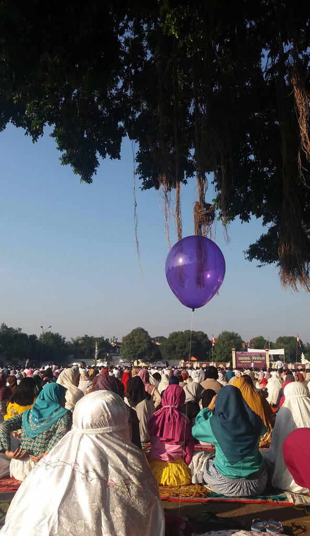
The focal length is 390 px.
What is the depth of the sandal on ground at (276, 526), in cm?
263.3
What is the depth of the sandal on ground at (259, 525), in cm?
256.2
